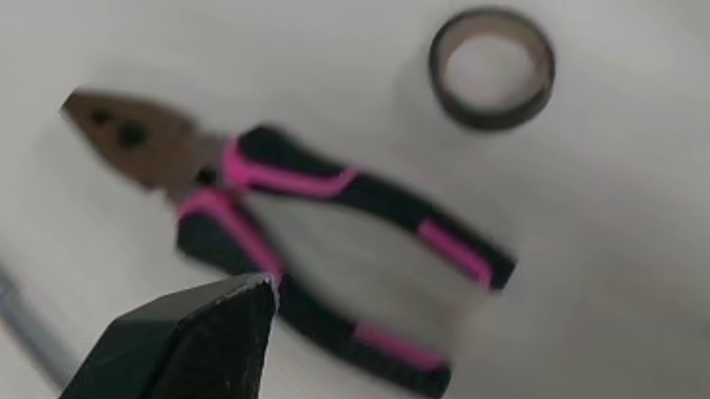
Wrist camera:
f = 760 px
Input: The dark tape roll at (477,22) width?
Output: 4.1 centimetres
